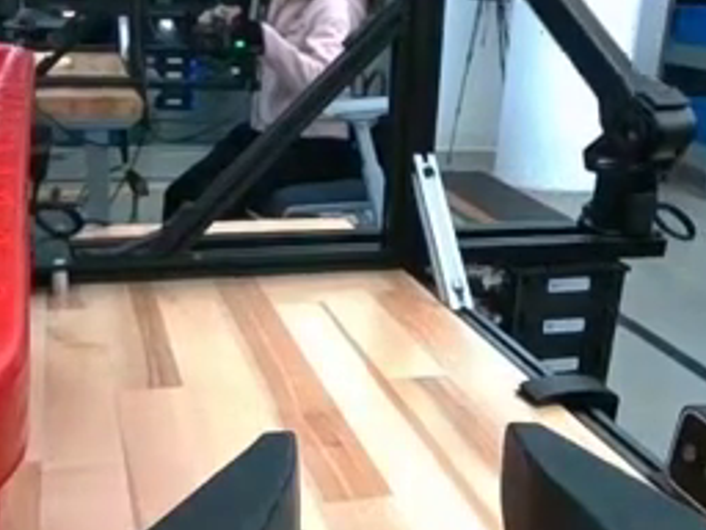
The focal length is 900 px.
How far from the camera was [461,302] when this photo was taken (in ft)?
2.517

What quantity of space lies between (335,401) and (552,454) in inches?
19.46

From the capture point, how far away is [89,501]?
17.77 inches

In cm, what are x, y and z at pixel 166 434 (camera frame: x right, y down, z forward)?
(-11.2, 10.2, 52.6)

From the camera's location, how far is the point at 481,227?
0.970 m

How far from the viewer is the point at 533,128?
198.15 inches

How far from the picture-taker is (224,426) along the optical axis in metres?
0.539

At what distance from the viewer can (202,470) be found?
1.598 feet

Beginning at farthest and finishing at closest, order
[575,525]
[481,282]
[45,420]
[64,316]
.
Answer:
[481,282] → [64,316] → [45,420] → [575,525]

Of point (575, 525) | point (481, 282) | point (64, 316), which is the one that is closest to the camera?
point (575, 525)

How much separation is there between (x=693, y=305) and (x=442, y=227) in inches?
129.62

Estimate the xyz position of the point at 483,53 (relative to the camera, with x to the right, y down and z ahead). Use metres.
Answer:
(0.768, -1.239, 5.380)

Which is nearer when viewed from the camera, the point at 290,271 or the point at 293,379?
the point at 293,379

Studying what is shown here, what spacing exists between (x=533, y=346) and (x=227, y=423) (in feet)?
1.758

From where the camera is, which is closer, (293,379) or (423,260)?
(293,379)

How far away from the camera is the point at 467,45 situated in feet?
17.475

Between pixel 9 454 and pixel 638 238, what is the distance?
0.916 m

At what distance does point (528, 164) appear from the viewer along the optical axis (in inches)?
201.22

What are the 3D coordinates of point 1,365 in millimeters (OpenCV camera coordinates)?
(-48, 14, 119)

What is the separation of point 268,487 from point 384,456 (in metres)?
0.444

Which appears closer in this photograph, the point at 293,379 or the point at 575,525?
the point at 575,525

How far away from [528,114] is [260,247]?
4383 mm

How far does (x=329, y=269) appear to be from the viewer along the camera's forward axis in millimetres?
855
